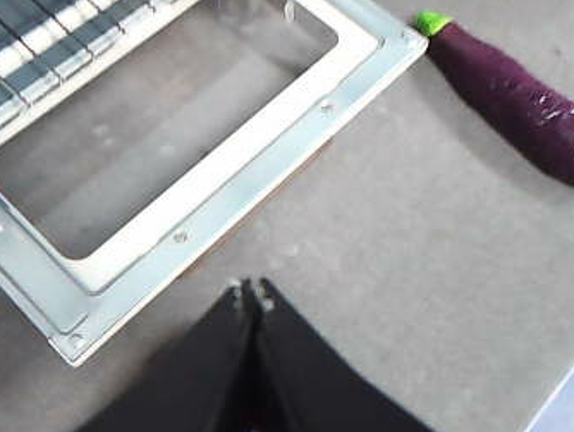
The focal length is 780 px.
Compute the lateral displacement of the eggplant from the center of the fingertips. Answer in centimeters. right by 18.7 cm
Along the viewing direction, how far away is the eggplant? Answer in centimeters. 48.5 cm
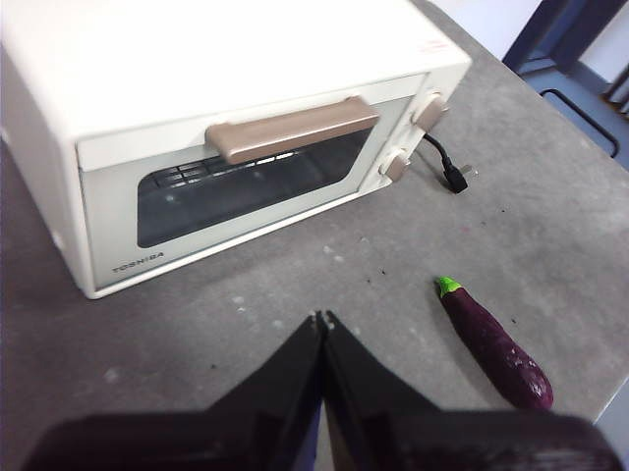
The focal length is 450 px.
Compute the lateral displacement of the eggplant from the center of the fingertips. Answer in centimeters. right by 18.5 cm
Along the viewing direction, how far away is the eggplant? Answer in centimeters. 45.0 cm
